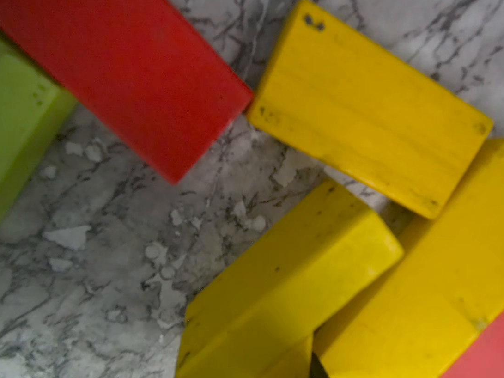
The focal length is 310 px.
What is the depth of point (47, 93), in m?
0.07
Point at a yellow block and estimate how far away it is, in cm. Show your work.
Position in the image: (343, 102)
Edges: (271, 57), (462, 174)
Span in the image = √((462 - 271)² + (174 - 57)²) = 224 px
Real span ≈ 5.7 cm
Distance = focal length × real span / span in the image = 310 × 5.7 / 224 = 7.9 cm
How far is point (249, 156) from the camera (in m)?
0.09
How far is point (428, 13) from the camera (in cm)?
8.1
